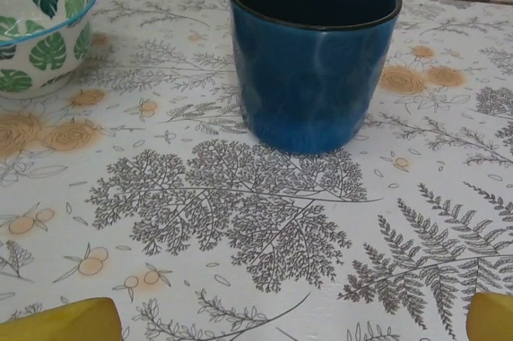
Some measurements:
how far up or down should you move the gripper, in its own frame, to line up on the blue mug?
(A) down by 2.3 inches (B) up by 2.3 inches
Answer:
(B) up by 2.3 inches
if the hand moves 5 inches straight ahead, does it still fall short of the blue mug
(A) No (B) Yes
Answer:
(A) No
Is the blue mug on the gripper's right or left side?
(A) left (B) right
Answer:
(B) right
